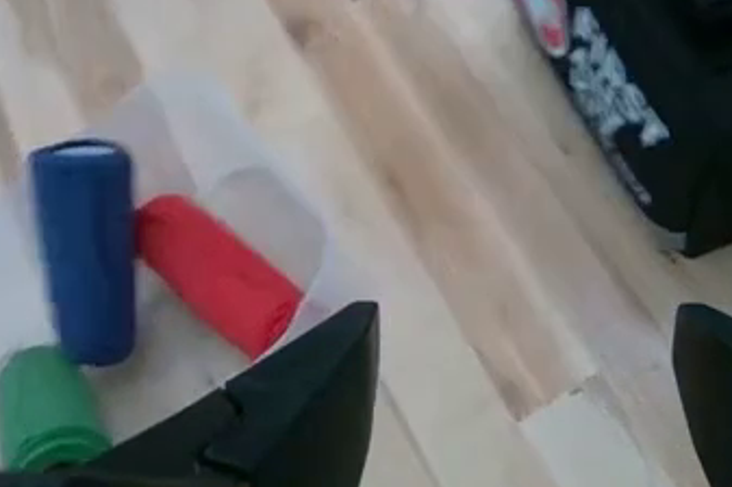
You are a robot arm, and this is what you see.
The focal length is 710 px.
If I drew a straight line from the green roll @ (53, 435) to the blue roll @ (81, 170), how long would it be? 10.8 cm.
Quick question, how long is the blue roll @ (81, 170)? 10.5 cm.
